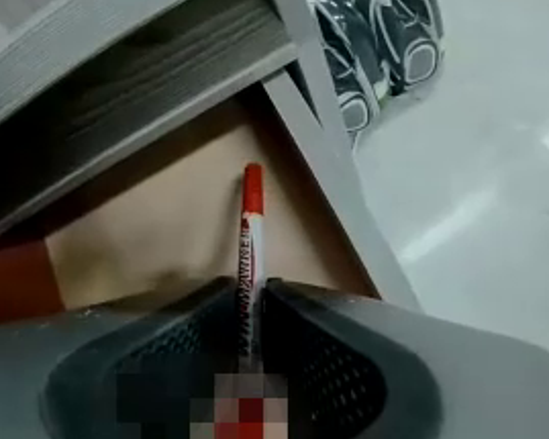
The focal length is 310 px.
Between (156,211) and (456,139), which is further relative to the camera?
(456,139)

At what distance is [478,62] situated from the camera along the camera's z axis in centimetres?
83.8

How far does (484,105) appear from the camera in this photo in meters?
0.771

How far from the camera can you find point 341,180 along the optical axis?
112 millimetres

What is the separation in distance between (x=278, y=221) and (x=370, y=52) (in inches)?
30.49

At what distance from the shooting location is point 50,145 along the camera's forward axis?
0.332ft

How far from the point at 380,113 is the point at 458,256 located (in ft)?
1.583

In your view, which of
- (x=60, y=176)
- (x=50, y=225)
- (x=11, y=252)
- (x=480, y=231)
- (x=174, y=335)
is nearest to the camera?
(x=174, y=335)

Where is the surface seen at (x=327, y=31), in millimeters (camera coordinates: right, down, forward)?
(146, -471, 683)

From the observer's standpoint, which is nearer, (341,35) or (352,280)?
(352,280)

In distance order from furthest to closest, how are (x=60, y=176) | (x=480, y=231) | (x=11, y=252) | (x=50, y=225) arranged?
(x=480, y=231) > (x=50, y=225) > (x=11, y=252) > (x=60, y=176)

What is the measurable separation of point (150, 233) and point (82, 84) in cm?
9.7

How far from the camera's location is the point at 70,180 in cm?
10.5

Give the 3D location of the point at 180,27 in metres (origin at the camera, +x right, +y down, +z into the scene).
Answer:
(-0.034, -0.068, 0.093)

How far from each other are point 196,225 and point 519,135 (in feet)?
2.946

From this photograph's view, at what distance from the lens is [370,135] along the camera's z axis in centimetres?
87.8

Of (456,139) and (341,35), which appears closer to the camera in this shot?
(341,35)

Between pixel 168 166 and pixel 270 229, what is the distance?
0.229 ft

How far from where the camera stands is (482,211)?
26.42 inches

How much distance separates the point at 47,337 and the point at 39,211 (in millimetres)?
165

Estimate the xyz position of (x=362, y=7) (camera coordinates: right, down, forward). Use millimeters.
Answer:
(247, -545, 671)

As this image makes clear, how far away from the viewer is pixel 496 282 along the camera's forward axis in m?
0.604

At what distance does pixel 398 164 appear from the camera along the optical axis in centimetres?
80.4
